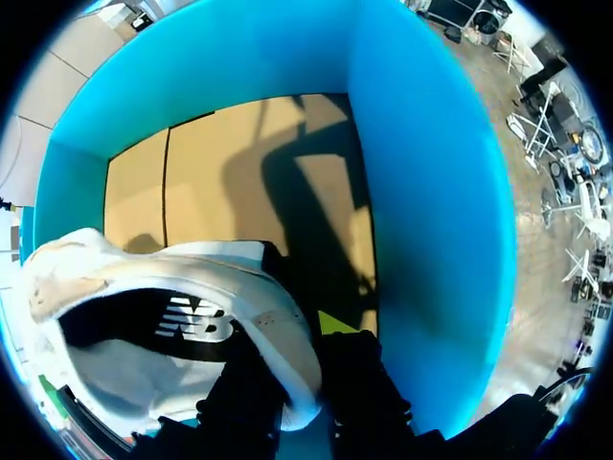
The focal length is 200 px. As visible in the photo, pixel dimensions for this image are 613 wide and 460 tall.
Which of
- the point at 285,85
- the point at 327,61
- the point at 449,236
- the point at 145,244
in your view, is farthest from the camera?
the point at 145,244

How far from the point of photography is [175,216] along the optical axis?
181mm

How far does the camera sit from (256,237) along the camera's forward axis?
17.6 cm

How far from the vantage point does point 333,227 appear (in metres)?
0.174

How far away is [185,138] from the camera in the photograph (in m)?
0.183

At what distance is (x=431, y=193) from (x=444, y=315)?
56mm

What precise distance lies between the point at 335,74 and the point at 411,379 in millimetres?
256

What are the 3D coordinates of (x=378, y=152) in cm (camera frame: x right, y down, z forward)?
(5.5, -6.0, 13.4)

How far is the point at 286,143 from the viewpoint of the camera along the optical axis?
0.178 m

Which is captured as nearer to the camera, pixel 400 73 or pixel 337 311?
pixel 400 73

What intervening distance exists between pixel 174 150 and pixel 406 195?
23.4cm

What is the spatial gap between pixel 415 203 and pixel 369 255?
8.5 cm

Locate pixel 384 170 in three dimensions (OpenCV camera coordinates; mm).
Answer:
(57, -46, 130)

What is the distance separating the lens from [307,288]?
174mm

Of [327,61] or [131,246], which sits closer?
[327,61]

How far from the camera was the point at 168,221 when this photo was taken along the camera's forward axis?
0.595 feet

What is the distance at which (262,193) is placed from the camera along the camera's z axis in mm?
178
